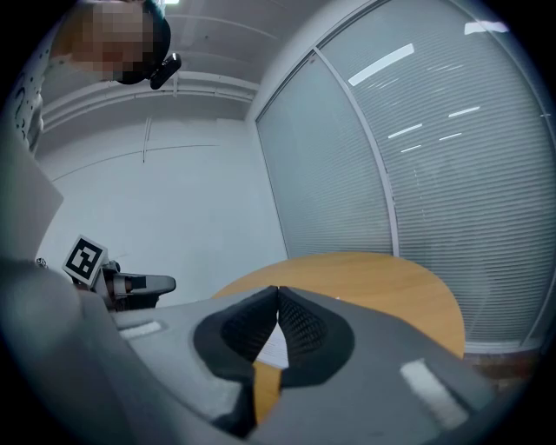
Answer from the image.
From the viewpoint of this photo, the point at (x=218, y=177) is 1.47 meters away.
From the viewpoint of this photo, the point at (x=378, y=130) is 0.55 meters away.
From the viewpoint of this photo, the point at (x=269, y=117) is 1.29 meters away.
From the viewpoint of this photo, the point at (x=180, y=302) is 1.05 meters away.
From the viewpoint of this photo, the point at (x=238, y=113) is 1.73 meters away.
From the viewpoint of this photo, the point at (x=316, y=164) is 0.97 meters away.
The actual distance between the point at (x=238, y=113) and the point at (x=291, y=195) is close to 1.76 meters.
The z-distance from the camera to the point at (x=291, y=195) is 1.27 meters.
